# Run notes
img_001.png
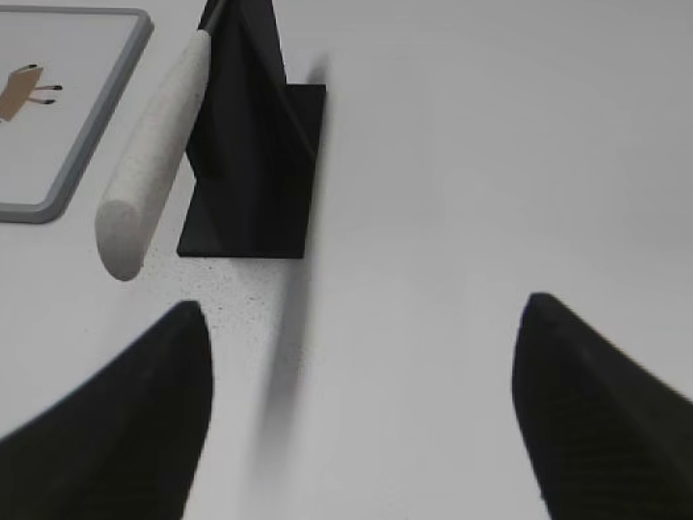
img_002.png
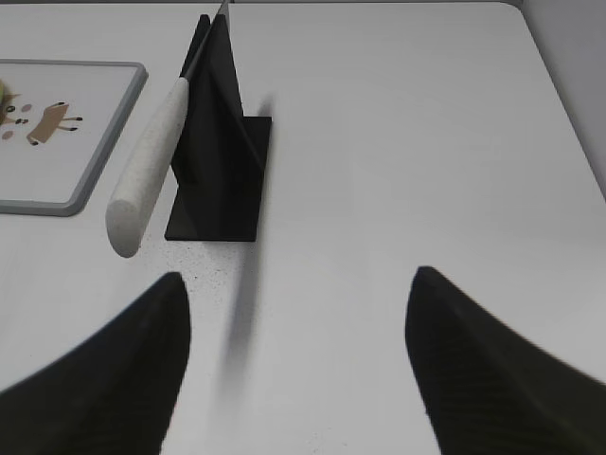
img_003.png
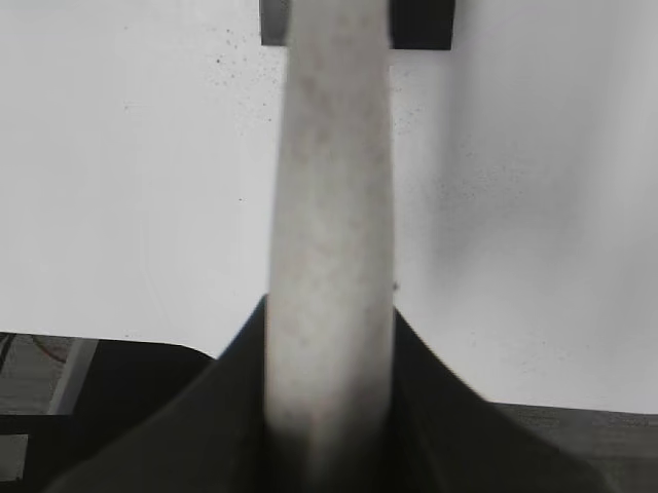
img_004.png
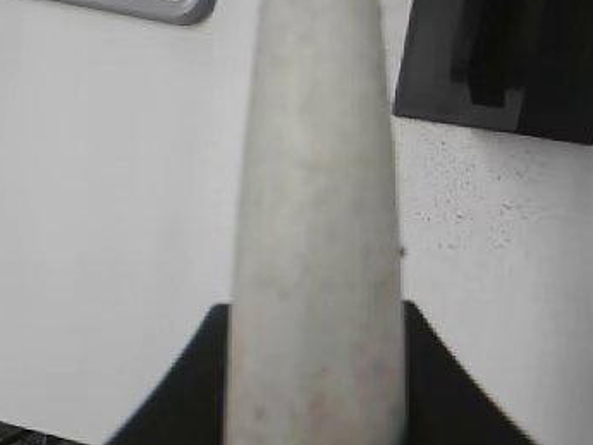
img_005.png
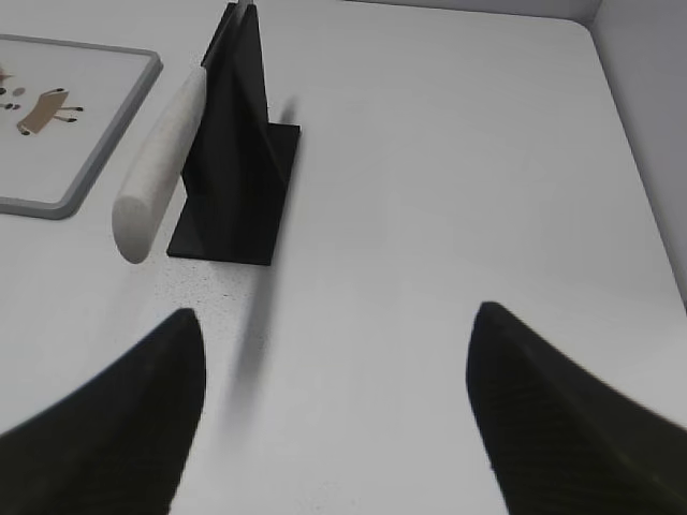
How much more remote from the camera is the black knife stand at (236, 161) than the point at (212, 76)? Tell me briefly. Close to 5.3 cm.
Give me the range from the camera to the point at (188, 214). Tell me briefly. About 41.3 cm.
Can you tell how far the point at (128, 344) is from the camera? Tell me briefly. Somewhere near 34.7 cm.
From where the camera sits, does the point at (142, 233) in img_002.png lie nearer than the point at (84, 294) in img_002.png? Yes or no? Yes
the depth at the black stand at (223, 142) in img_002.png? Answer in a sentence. Its depth is about 39.0 cm.
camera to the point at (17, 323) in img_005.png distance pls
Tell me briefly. 35.4 cm or so.
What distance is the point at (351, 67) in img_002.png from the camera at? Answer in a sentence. The depth is 53.6 cm.
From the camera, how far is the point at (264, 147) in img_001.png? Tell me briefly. About 40.4 cm from the camera.
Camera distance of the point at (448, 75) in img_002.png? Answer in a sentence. It's about 52.1 cm away.
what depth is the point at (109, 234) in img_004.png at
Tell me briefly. Approximately 36.5 cm.
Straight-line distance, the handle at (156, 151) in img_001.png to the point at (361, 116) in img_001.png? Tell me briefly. 23.6 cm or so.
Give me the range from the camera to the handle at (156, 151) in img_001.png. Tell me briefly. 24.9 cm.
